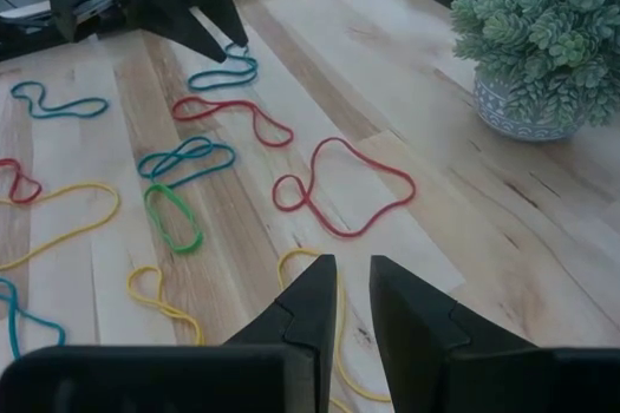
Estimate how far the spiky green plant ball sits to the left or right of the gripper tips. [millimeters] Roughly is fine. Roughly 144 mm to the right.
Q: Based on the wrist camera image, which vertical direction must the end effector shift to point directly at the spiky green plant ball? Up, in its own frame.
How far to go forward till I'm level with the spiky green plant ball? [millimeters] Roughly is fine. Around 139 mm forward.
